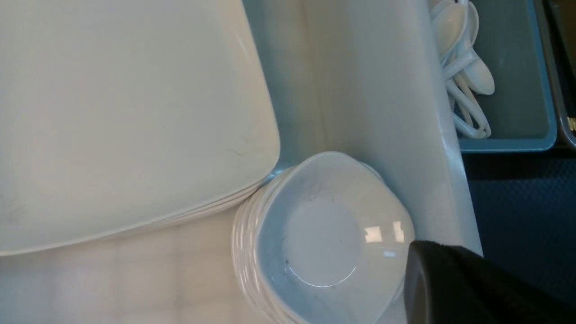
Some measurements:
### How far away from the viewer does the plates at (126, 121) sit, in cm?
30.9 centimetres

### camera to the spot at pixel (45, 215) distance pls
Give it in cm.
27.3 centimetres

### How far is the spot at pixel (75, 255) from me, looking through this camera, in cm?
31.9 centimetres

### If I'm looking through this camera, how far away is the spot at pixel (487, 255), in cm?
49.3 centimetres

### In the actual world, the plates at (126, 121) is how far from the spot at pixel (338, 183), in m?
0.171 metres

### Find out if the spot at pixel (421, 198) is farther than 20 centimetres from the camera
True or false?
true

